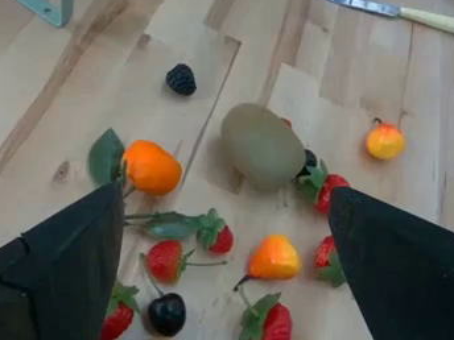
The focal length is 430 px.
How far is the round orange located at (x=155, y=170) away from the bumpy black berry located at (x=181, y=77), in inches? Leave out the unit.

4.0

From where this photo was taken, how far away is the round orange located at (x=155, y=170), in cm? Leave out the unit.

28.6

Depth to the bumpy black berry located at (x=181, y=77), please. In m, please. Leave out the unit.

0.357

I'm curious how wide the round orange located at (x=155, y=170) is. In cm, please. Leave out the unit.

4.0

